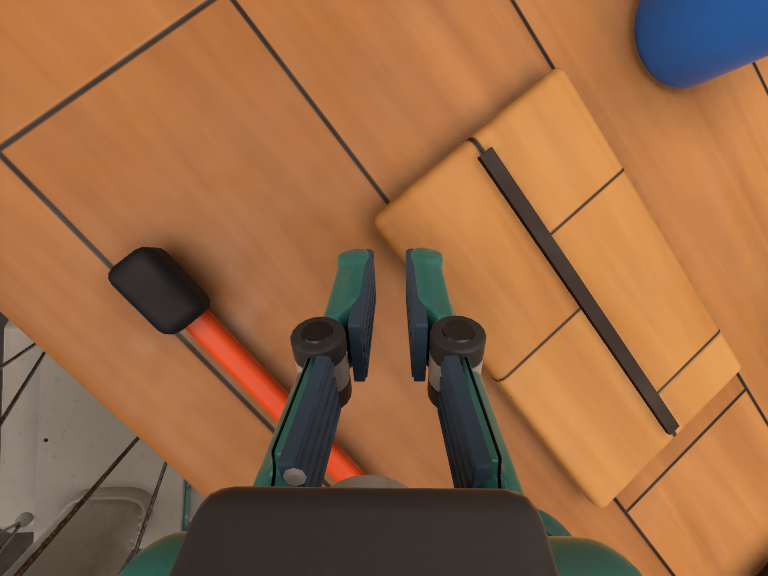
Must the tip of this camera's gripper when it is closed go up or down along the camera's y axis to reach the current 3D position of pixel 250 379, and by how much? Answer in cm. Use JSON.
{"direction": "down", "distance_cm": 3.9}

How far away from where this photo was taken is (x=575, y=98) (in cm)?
19.6

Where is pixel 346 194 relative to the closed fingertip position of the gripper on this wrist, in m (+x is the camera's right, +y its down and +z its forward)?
(-0.021, -0.051, 0.054)

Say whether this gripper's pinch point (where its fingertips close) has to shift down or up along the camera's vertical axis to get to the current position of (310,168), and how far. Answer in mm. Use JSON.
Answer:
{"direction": "up", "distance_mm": 62}

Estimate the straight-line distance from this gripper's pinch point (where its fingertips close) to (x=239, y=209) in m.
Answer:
0.09

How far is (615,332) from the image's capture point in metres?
0.21

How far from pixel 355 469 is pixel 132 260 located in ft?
0.46

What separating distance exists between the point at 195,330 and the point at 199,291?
0.02 m

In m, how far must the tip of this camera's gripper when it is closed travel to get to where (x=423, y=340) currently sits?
0.03

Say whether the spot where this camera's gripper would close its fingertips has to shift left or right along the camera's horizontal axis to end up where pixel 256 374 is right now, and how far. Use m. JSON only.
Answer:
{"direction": "left", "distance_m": 0.062}

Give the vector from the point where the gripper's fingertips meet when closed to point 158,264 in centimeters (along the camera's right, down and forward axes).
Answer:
(-9.5, -1.3, 1.9)

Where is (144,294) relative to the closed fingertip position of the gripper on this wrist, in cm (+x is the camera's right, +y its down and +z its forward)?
(-9.9, -0.1, 1.7)

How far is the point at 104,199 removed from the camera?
16.8 cm

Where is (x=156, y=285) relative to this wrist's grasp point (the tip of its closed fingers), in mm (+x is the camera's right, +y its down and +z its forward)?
(-95, -4, 18)

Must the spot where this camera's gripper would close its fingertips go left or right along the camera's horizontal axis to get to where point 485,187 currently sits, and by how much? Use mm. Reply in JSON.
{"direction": "right", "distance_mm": 49}

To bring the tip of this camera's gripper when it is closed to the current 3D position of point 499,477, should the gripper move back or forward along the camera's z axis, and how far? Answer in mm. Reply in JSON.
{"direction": "back", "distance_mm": 62}

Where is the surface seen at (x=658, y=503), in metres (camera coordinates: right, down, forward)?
(0.182, 0.143, 0.251)

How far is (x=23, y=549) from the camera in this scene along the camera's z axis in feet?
3.31

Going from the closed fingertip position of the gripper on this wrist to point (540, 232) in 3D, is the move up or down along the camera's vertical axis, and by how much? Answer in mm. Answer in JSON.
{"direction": "up", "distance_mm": 32}
